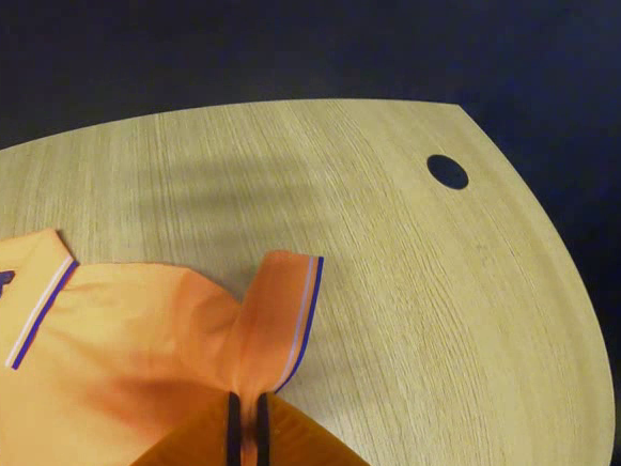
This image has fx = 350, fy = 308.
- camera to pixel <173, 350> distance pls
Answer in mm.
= 203
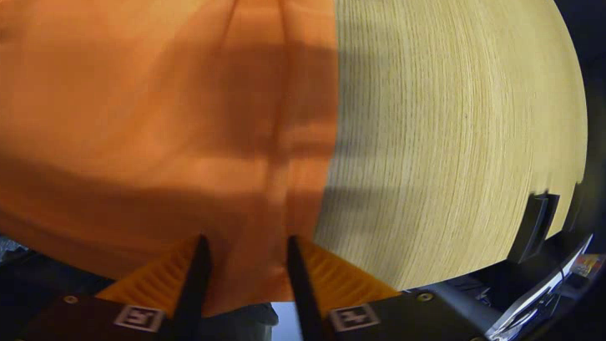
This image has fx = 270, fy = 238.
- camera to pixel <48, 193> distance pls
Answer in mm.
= 117
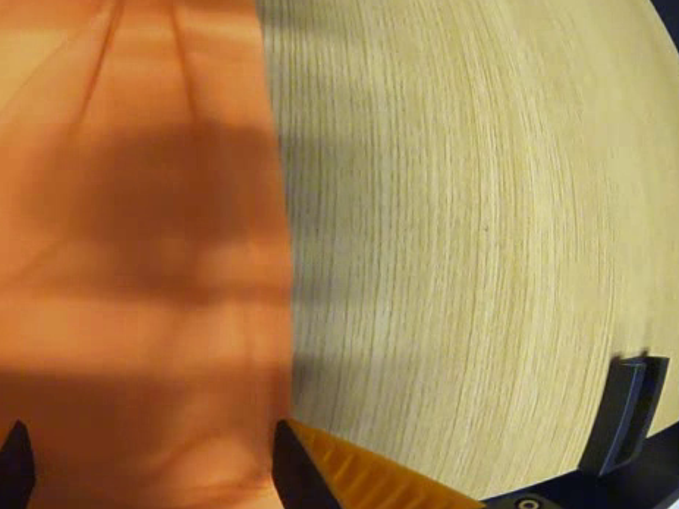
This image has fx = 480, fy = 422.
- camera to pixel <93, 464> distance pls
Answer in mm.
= 130
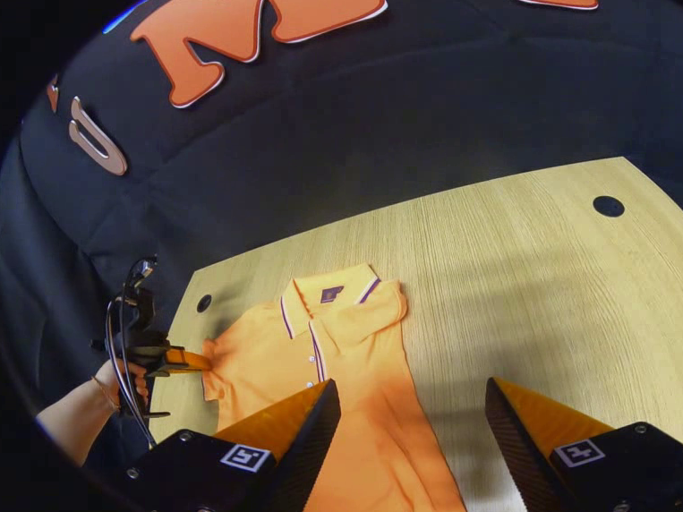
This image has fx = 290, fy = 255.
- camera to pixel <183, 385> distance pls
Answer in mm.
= 473
